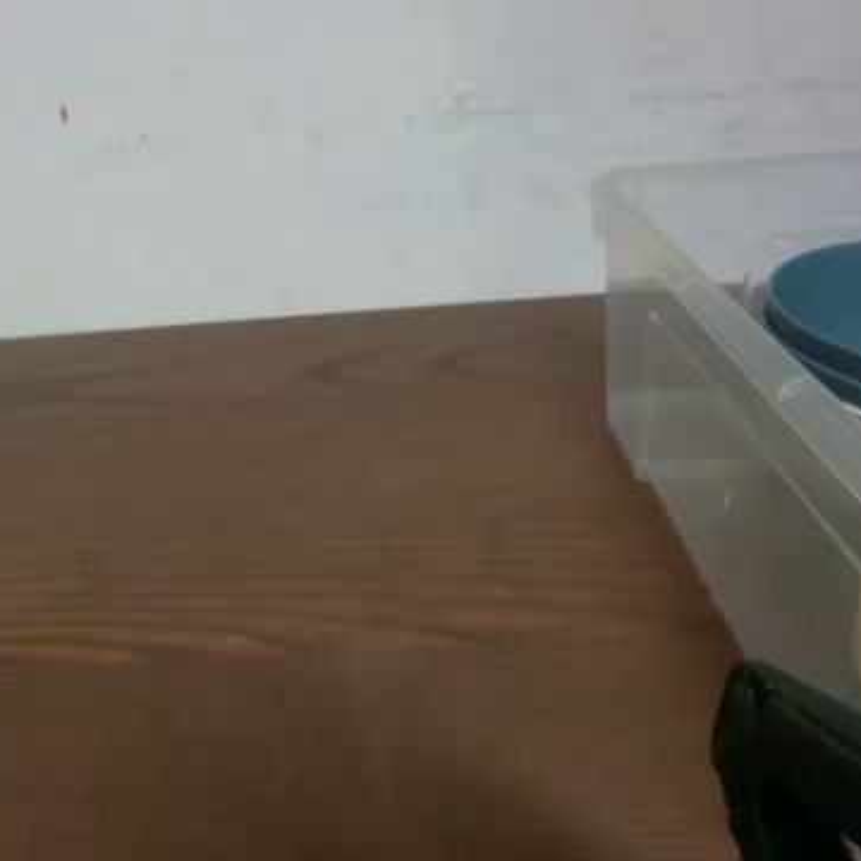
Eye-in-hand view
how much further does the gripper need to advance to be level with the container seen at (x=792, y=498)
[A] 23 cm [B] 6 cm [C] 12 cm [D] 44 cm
C
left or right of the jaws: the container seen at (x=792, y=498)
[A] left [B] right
B
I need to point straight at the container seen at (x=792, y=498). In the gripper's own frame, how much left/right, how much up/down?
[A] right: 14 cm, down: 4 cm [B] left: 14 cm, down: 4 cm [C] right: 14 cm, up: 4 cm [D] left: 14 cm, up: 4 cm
A
